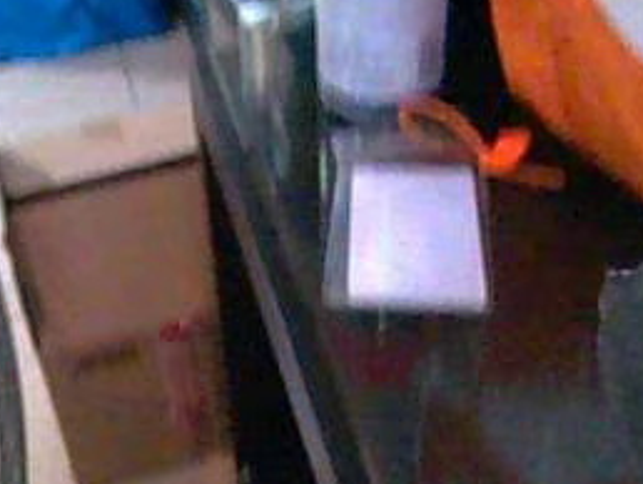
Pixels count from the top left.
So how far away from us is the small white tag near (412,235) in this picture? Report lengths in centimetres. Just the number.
41.1
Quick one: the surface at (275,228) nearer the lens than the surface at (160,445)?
Yes
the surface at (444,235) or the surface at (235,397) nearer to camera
surface at (444,235)
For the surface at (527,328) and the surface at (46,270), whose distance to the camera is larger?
surface at (46,270)
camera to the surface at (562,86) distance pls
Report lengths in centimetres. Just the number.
40.1
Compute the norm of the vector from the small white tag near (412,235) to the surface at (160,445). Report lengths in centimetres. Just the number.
62.0
